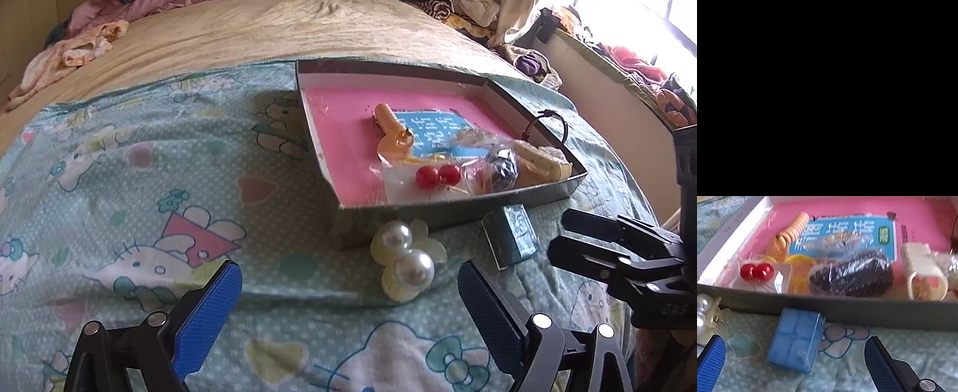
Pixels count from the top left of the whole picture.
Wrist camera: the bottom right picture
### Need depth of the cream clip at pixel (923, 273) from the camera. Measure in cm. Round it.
about 12 centimeters

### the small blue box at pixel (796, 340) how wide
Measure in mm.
about 33 millimeters

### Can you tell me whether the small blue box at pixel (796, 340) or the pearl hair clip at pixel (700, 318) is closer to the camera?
the small blue box

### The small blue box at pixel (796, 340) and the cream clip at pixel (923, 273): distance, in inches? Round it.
about 4 inches

